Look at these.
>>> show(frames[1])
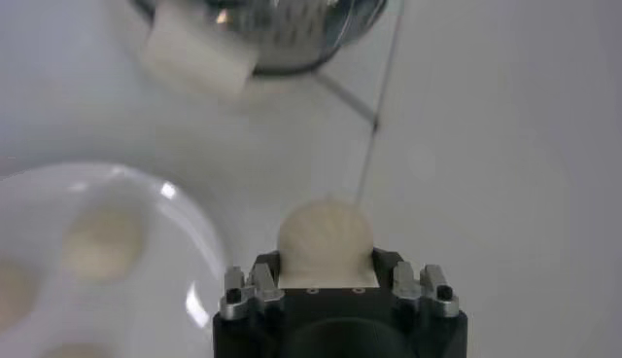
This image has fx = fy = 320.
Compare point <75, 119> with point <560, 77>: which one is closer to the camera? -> point <75, 119>
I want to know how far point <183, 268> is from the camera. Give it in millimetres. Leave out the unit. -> 419
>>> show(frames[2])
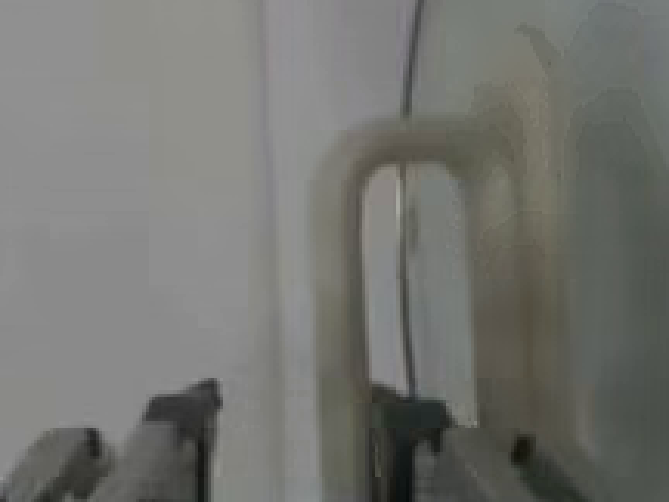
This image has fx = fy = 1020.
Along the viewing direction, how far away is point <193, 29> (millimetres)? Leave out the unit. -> 550
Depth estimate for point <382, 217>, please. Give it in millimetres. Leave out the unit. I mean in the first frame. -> 603
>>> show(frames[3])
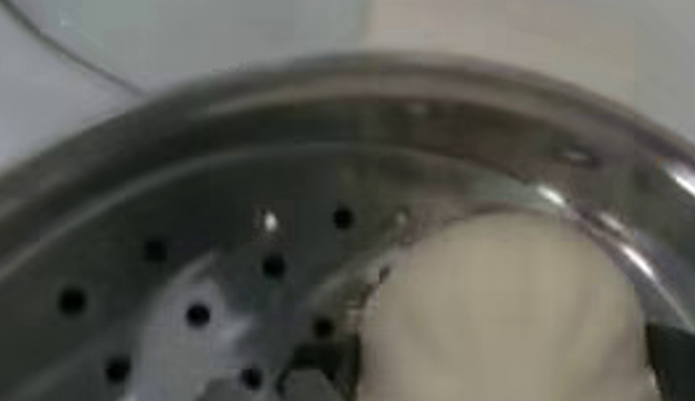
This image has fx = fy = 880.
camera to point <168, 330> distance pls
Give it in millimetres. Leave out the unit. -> 253
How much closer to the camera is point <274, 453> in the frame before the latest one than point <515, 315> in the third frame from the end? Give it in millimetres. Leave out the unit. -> 185
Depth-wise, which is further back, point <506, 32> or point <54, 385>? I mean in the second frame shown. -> point <54, 385>
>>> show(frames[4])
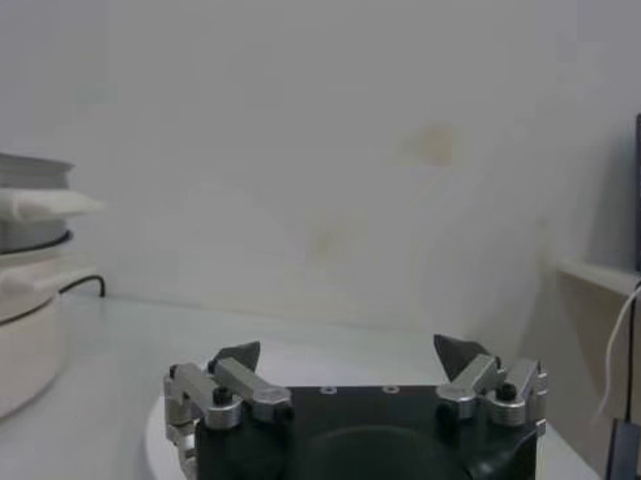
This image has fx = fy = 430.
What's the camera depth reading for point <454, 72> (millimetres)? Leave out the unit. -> 694
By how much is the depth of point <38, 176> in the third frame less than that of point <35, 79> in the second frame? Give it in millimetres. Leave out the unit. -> 353
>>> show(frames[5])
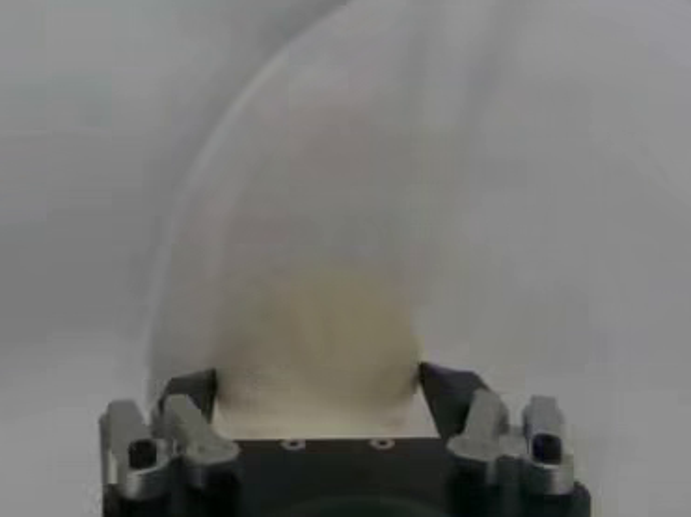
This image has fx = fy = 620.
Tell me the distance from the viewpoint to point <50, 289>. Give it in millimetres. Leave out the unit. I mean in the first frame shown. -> 352
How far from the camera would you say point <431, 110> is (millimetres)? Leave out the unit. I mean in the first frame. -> 687
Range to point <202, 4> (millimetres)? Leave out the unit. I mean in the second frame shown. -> 549
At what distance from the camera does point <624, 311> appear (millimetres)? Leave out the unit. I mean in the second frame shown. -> 269
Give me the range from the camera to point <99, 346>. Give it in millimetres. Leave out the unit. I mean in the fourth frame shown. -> 535
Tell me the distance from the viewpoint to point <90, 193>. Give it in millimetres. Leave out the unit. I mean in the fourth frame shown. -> 695
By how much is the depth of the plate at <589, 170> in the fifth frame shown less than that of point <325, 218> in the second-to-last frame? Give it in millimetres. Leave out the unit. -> 443
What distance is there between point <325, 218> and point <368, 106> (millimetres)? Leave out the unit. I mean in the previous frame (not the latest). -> 193
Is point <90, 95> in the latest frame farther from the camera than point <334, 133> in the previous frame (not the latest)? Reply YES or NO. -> NO
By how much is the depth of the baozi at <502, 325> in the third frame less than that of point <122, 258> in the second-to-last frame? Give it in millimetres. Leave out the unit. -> 483
